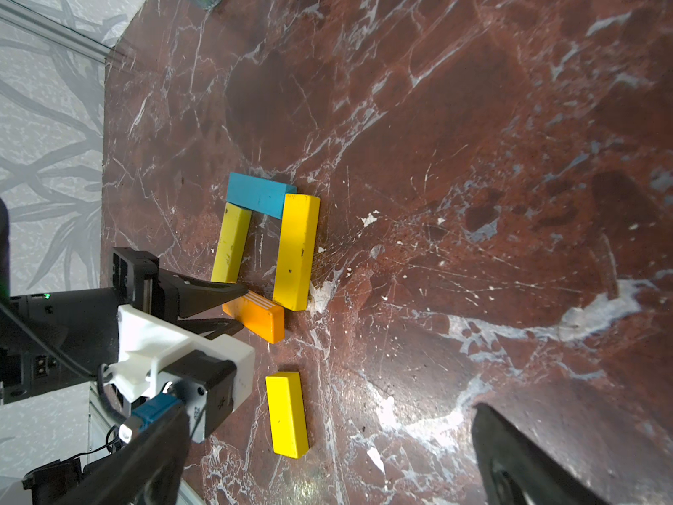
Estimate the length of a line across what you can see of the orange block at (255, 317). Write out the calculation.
True size ~ 3.4 cm
Opposite edges: (248, 329), (267, 299)
Size in pixels = sqrt((267 - 248)**2 + (329 - 299)**2) = 36 px
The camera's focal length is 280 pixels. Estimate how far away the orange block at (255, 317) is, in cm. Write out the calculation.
Distance from the camera = focal length * true size / size in pixels = 280 * 3.4 / 36 = 26.4 cm
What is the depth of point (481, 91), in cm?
16.6
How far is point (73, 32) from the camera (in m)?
0.62
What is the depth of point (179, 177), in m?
0.41
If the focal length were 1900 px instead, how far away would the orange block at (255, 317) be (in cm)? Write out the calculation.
Distance from the camera = focal length * true size / size in pixels = 1900 * 3.4 / 36 = 179.4 cm
